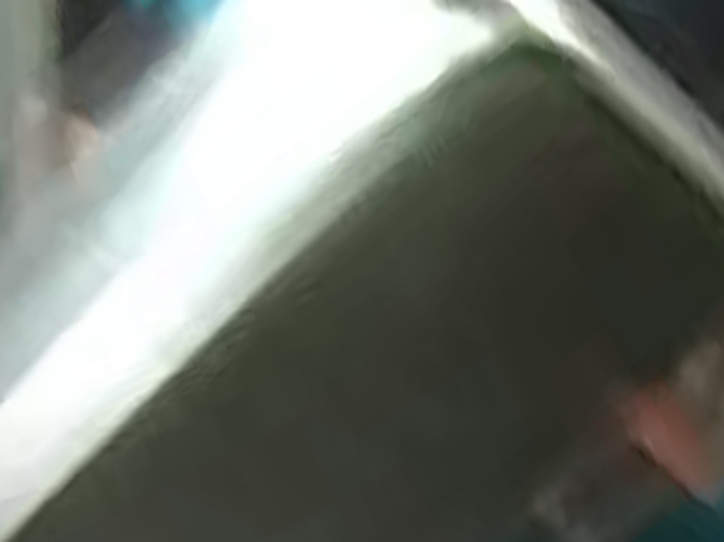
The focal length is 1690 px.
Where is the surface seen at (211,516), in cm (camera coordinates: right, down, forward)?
(-4.9, 8.1, 55.6)

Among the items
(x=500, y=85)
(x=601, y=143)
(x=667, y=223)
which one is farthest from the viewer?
(x=667, y=223)

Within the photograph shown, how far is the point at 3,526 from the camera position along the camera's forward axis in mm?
498

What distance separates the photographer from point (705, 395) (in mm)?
605

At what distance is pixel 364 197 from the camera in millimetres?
466

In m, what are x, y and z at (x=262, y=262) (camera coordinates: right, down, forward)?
(-0.028, -0.002, 0.471)

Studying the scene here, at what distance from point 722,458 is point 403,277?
0.572 ft

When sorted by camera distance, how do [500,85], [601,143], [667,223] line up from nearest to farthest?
[500,85] → [601,143] → [667,223]

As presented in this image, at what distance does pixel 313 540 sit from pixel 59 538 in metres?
0.113

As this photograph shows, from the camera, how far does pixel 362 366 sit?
53.9cm

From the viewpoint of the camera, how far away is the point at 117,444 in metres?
0.490

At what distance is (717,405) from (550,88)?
0.178 metres

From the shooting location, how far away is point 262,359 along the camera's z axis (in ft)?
1.643

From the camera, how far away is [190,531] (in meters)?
0.551

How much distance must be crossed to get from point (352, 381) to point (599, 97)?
0.117 meters

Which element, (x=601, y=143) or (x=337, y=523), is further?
(x=337, y=523)

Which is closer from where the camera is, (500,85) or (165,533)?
(500,85)

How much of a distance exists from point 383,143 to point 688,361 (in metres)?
0.183

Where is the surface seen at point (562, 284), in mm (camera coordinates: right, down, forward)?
(66, 5, 571)

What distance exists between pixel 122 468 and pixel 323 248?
0.305 feet

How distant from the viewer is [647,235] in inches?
22.79

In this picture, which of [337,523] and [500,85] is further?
[337,523]

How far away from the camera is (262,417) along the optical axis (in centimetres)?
52.8
